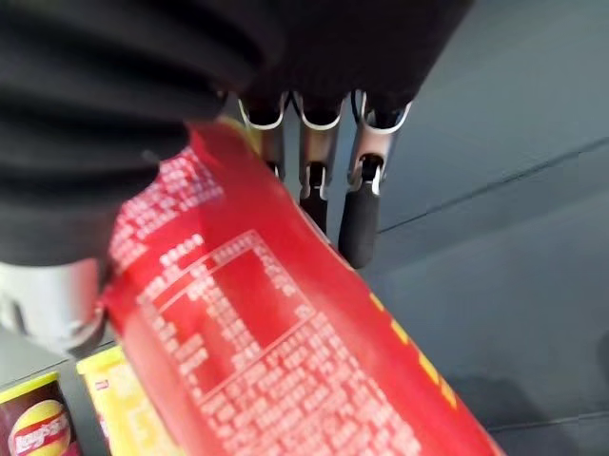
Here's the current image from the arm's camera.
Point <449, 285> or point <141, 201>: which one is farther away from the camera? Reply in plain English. Point <449, 285> is the more distant one.
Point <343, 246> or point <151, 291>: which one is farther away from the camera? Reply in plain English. Point <343, 246> is the more distant one.
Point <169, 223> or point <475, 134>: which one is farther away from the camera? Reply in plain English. Point <475, 134> is the more distant one.
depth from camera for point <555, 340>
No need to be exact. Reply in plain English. I'd estimate 244 millimeters.
